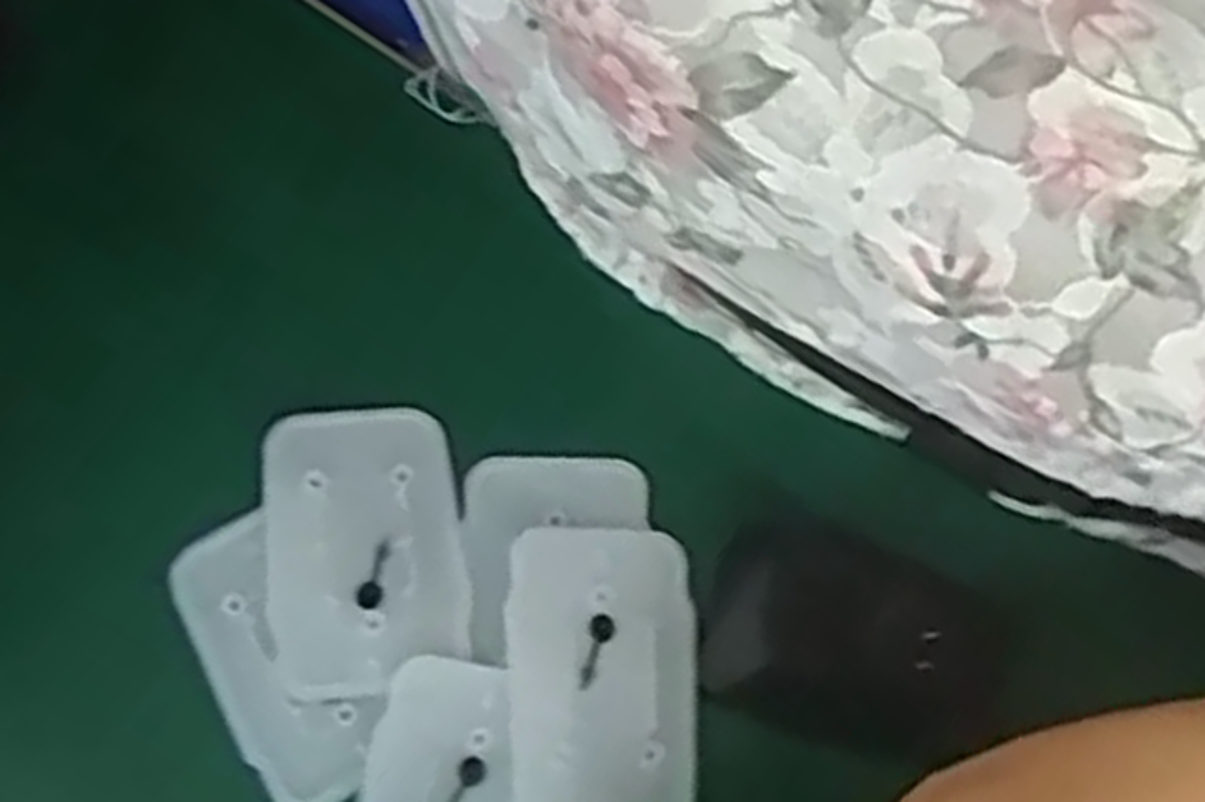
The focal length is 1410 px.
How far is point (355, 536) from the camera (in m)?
0.331
